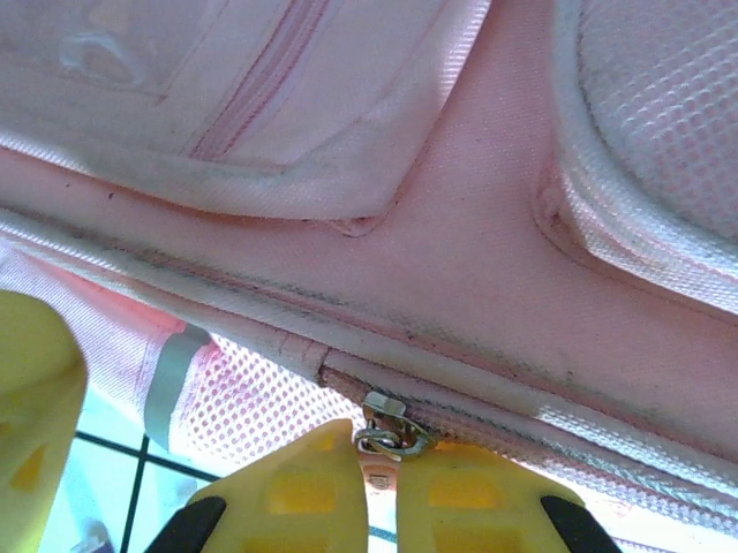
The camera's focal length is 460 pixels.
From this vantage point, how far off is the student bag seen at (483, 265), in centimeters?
8.4
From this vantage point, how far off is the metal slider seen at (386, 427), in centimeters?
8.3
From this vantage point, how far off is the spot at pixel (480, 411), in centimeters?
7.7
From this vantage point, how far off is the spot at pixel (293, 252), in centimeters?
9.3
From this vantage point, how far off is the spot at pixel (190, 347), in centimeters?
11.4
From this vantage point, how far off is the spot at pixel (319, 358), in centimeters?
8.5
